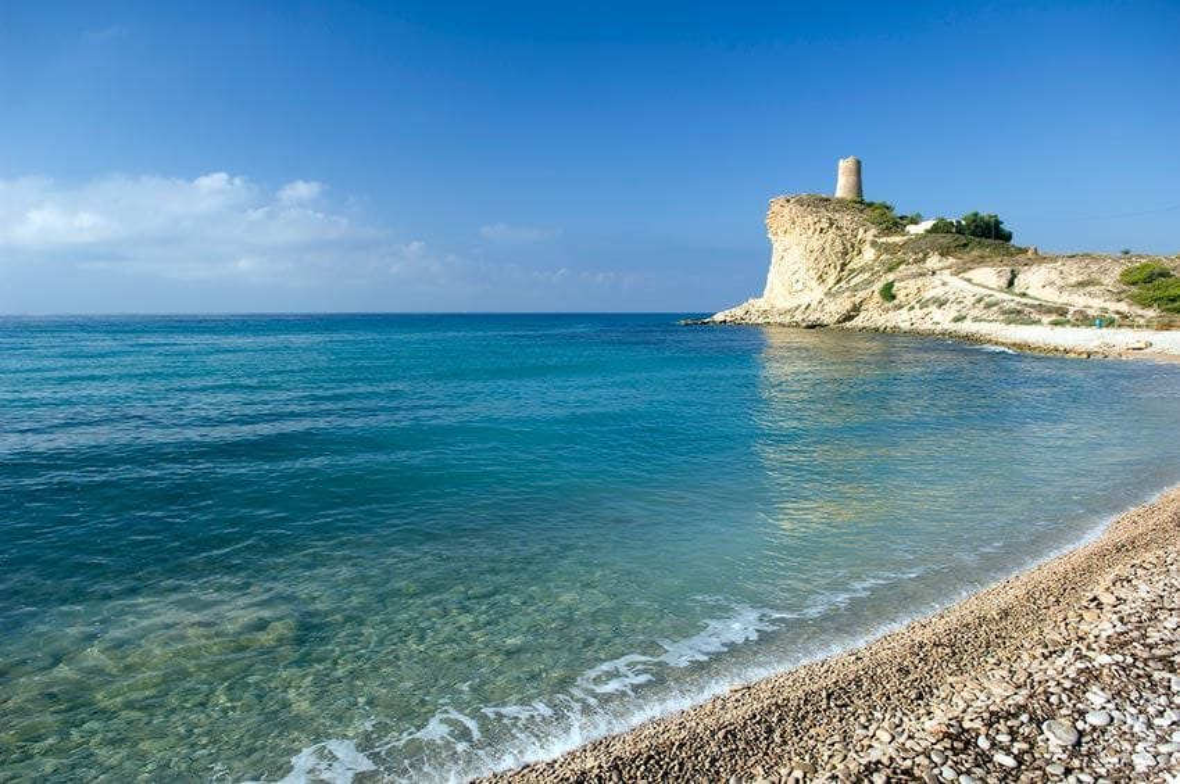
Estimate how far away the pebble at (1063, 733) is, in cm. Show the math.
Opposite edges: (1041, 726), (1079, 739)
Real size ≈ 32.4 cm
Apparent size = √((1079 - 1041)² + (739 - 726)²) = 40 px
Focal length ≈ 660 px
Depth = focal length × real size / apparent size = 660 × 32.4 / 40 = 534.6 cm
